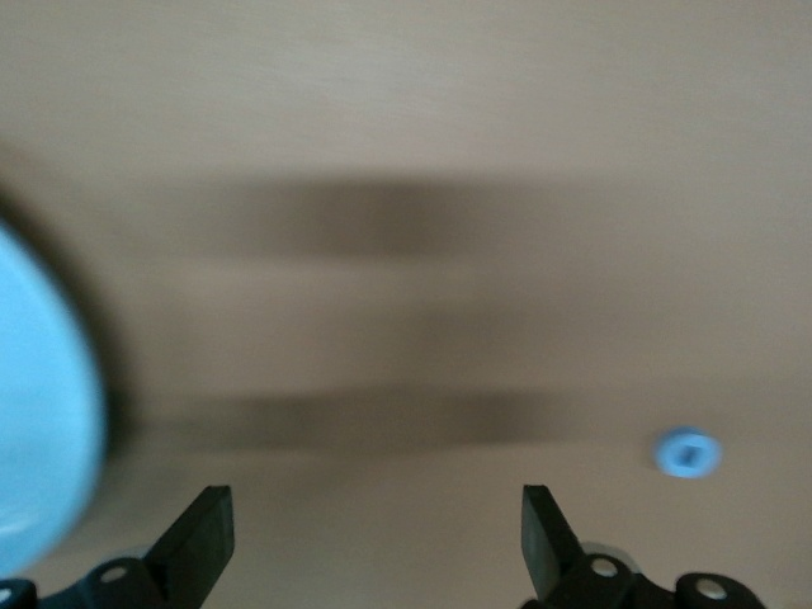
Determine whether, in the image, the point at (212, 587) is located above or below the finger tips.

below

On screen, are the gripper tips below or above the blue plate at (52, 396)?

below

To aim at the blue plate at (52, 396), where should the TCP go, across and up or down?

0.132 m left, then 0.025 m up

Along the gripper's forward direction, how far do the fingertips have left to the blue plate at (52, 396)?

0.031 m

